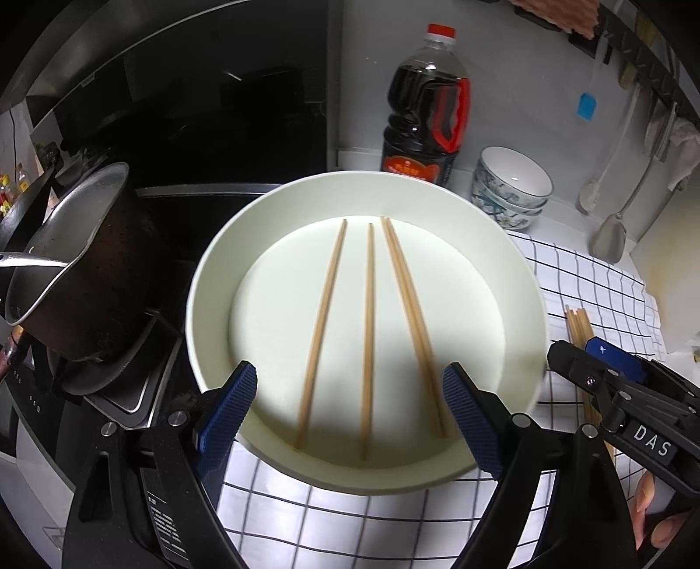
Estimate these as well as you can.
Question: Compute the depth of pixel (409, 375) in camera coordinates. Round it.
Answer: 21 cm

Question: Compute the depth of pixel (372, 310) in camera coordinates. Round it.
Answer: 24 cm

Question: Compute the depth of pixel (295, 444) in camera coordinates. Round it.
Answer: 17 cm

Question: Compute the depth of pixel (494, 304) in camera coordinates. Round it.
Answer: 25 cm

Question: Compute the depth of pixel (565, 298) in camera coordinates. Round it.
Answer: 29 cm

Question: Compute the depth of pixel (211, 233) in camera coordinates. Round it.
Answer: 32 cm

